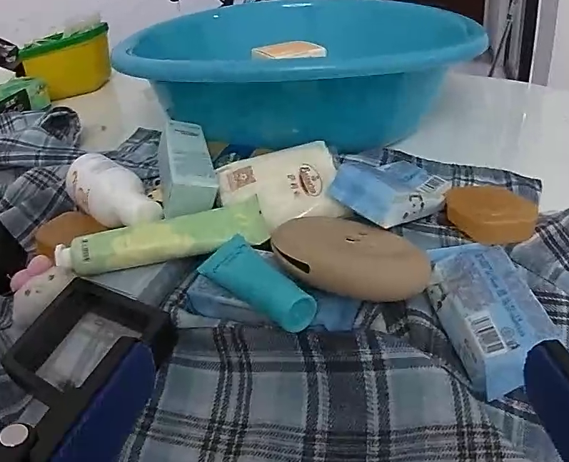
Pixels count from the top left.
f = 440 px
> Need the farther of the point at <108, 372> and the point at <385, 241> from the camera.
The point at <385, 241> is deeper.
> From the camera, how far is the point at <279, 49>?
17.0 in from the camera.
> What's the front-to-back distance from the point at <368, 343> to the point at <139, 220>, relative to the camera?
2.6 in farther.
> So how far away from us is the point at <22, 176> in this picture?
12.0 in.
